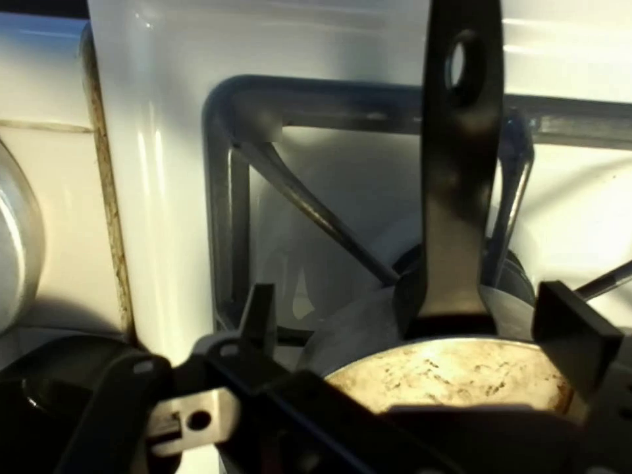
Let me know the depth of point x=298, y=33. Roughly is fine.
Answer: about 19 centimetres
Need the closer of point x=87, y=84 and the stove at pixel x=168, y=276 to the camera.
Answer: point x=87, y=84
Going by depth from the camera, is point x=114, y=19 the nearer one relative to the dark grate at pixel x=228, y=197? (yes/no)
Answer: yes
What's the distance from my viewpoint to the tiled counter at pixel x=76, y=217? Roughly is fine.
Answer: about 23 centimetres
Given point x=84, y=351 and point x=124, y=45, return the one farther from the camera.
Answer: point x=84, y=351
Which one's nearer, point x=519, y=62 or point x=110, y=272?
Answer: point x=519, y=62
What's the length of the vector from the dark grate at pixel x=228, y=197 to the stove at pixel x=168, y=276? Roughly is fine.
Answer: about 6 centimetres
